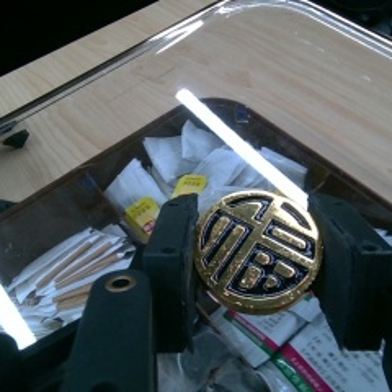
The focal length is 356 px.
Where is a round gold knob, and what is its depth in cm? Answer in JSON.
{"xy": [258, 250], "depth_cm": 9.0}
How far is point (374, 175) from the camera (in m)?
0.310
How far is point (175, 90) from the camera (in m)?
0.401
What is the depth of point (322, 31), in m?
0.449
